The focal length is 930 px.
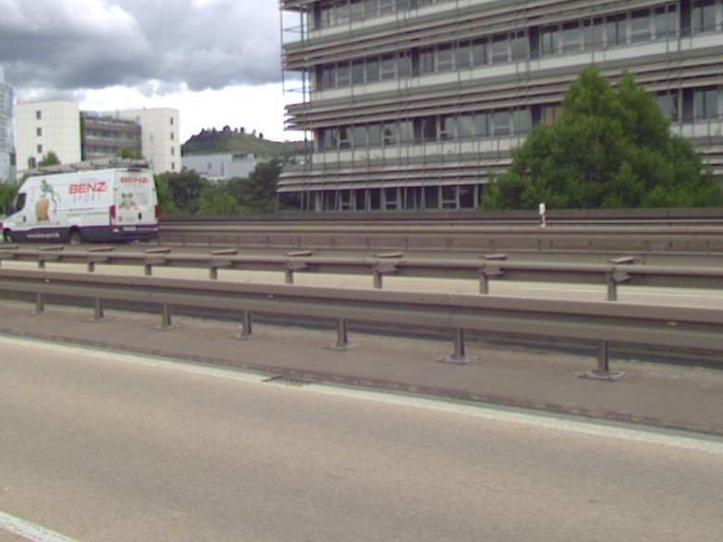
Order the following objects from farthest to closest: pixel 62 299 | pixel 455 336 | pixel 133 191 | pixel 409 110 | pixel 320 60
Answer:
pixel 320 60 → pixel 409 110 → pixel 133 191 → pixel 62 299 → pixel 455 336

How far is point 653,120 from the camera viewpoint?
31.4 m

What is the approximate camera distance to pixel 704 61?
4692cm

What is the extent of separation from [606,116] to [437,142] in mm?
27569

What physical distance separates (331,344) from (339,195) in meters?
55.3

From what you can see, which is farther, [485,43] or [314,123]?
[314,123]

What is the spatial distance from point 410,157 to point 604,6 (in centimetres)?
1467

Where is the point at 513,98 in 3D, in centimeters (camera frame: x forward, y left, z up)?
(5319, -849, 950)

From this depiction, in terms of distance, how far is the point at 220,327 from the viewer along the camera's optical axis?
34.6 feet

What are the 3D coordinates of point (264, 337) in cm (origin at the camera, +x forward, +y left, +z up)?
(1003, 106, -69)

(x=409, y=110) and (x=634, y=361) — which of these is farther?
(x=409, y=110)

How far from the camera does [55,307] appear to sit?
13.1 metres

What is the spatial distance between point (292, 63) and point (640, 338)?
194 feet

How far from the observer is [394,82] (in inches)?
2367

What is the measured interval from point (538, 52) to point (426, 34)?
7076mm

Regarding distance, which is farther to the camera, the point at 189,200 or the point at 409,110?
the point at 409,110

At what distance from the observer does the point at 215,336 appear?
10181mm

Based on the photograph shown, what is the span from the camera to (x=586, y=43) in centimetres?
4980

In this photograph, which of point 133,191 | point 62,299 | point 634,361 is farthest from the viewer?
point 133,191

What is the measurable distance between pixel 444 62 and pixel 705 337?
52.4m

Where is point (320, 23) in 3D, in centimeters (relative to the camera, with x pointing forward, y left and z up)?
(6395, 287, 1676)

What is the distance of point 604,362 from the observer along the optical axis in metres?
8.15

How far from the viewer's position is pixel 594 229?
22.8 meters
